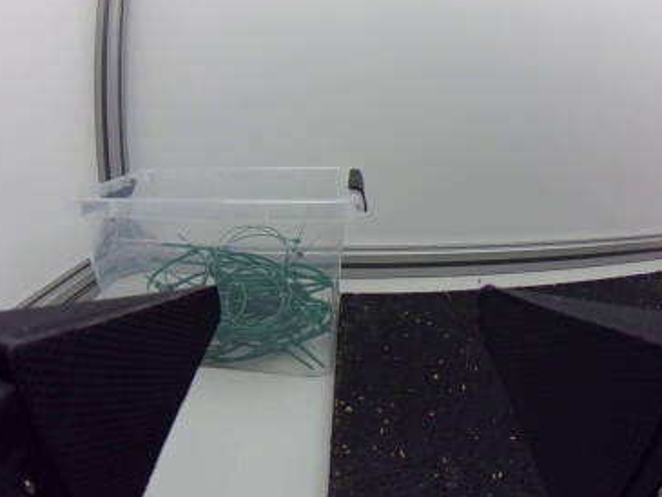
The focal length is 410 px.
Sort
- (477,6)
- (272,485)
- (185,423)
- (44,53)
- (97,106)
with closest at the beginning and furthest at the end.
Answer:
(272,485)
(185,423)
(44,53)
(477,6)
(97,106)

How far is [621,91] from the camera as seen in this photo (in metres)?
0.539

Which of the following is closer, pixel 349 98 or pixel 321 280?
pixel 321 280

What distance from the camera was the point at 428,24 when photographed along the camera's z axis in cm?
52.7

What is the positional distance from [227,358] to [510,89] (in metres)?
0.538

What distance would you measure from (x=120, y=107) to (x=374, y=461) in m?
0.597

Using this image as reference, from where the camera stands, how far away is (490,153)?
0.588 meters

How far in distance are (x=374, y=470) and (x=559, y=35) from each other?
64.5 centimetres

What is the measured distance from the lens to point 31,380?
0.044m

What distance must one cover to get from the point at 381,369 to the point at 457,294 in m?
0.190

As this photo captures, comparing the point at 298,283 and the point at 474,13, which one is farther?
the point at 474,13

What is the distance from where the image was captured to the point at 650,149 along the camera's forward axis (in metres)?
0.570

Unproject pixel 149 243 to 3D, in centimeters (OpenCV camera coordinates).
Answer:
(-16.1, 0.0, 34.2)

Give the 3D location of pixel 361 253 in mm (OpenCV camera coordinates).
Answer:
(46, 7, 614)

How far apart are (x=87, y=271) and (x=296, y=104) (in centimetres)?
40.1

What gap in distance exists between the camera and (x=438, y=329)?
438 mm

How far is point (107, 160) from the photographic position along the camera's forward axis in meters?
0.581

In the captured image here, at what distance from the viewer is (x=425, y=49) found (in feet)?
1.773

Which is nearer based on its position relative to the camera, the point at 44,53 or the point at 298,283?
the point at 298,283

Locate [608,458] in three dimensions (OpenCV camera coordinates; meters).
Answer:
(0.045, 0.038, 0.052)

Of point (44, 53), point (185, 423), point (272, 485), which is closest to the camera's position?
point (272, 485)

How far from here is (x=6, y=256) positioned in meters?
0.388

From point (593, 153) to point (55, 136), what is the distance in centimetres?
84.1
